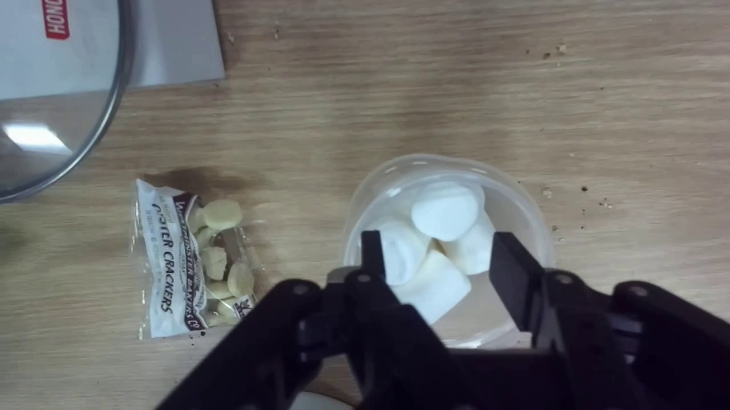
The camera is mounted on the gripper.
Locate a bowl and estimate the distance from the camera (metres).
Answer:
524,218, 0.177 metres
